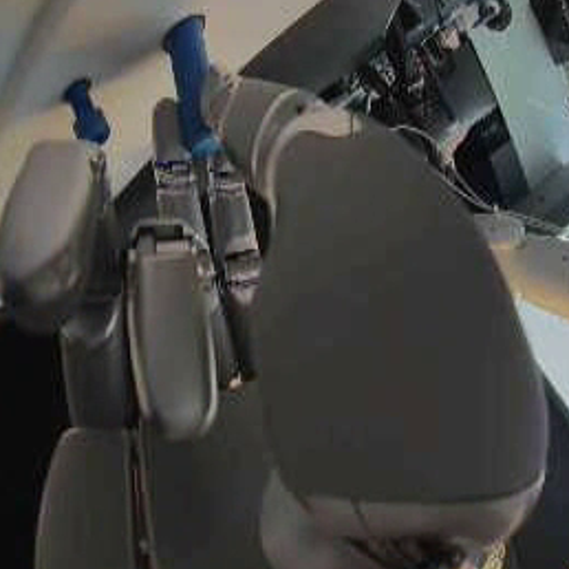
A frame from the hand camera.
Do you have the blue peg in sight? yep
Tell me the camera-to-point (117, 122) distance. about 13.7 centimetres
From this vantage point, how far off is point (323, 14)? about 20.7 centimetres
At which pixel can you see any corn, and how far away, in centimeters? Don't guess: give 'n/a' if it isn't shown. n/a
